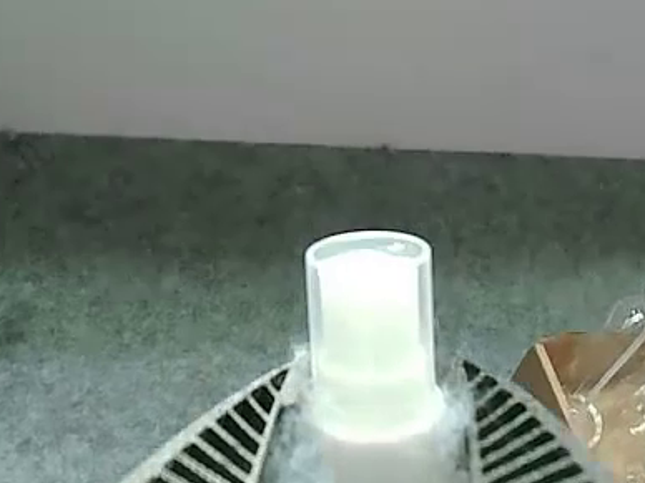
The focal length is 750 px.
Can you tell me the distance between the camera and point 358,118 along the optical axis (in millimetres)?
503

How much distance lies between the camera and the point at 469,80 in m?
0.496

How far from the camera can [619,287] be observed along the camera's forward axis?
19.24 inches

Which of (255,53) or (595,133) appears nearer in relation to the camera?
(255,53)

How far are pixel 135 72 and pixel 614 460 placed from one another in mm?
348

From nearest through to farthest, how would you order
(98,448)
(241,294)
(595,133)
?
(98,448), (241,294), (595,133)

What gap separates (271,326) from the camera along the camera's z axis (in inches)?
16.27

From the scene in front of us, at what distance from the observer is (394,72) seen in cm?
48.1

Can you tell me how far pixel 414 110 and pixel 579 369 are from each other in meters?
0.206

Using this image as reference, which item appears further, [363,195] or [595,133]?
[595,133]

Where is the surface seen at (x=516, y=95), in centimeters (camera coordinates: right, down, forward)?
(13.2, -9.9, 51.2)

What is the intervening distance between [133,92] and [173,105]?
0.025 meters

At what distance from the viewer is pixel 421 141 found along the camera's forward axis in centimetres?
52.7

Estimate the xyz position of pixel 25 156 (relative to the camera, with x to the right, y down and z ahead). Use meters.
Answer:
(-0.177, -0.050, 0.460)

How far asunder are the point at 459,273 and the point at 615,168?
193 millimetres

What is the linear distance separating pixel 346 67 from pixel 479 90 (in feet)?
0.313

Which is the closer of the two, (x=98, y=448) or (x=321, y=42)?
(x=98, y=448)

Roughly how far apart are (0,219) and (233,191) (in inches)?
5.27

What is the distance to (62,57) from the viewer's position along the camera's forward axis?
0.434m

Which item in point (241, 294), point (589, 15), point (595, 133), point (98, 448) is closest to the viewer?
point (98, 448)

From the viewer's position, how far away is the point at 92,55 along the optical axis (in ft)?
1.432

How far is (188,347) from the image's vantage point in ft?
1.292

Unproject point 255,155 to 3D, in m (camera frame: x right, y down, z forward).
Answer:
(-0.045, -0.057, 0.503)
